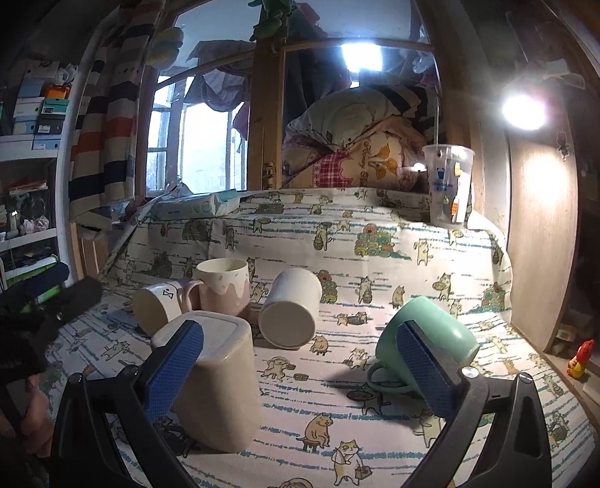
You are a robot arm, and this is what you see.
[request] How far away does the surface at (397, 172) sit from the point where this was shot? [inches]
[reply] Roughly 22.3 inches
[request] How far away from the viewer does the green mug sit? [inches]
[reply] Roughly 6.7 inches
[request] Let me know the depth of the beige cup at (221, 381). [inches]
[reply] Roughly 4.6 inches
